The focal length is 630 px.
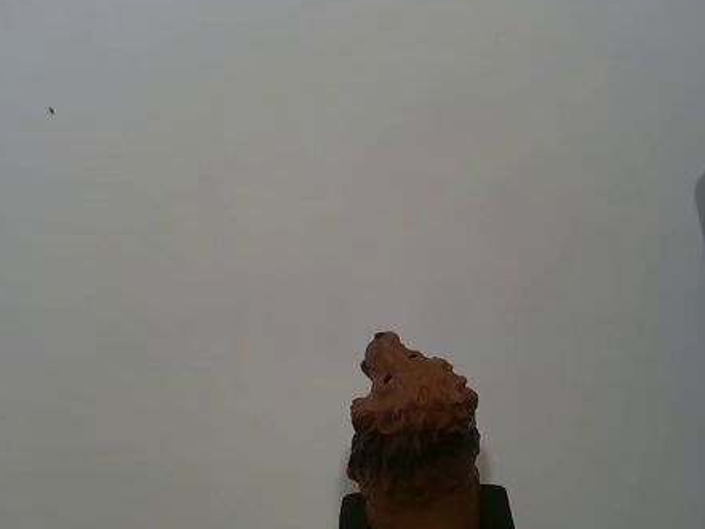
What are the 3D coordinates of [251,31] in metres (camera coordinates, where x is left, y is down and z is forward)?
(0.039, -0.090, 0.254)

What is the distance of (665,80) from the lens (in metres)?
0.240

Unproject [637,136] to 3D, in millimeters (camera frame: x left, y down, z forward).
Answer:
(-107, -48, 231)

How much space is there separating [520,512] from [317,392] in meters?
0.071

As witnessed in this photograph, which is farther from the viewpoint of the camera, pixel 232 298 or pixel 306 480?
pixel 232 298

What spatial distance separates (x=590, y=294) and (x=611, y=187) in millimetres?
43

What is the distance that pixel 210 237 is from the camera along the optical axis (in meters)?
0.219

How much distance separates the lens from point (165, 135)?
0.773 ft

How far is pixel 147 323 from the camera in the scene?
0.683 feet

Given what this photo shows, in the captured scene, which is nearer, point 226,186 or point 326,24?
point 226,186

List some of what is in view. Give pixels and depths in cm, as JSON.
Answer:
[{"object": "brown lion doll", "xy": [416, 480], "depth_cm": 15.1}]

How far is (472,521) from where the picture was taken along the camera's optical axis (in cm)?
15.3

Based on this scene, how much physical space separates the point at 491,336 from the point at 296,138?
0.100 m

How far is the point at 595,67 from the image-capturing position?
24.3 centimetres

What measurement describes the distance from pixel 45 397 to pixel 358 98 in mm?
147

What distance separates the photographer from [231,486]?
18.8cm

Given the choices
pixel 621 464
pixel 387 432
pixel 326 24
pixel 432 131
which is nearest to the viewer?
pixel 387 432

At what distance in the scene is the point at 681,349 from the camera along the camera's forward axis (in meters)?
0.200
